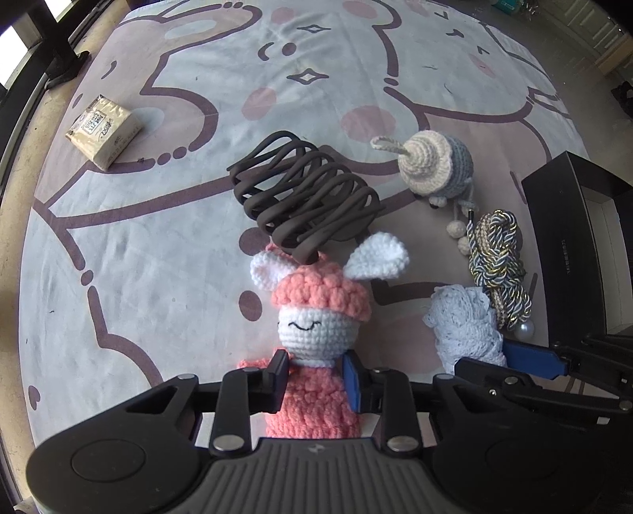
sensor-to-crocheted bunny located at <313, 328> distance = 140 mm
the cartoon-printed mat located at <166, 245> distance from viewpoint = 191 mm
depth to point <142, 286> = 186 mm
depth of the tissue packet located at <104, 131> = 175 mm
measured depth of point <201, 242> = 193 mm
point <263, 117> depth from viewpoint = 210 mm
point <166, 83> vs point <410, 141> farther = point <166, 83>
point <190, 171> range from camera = 200 mm
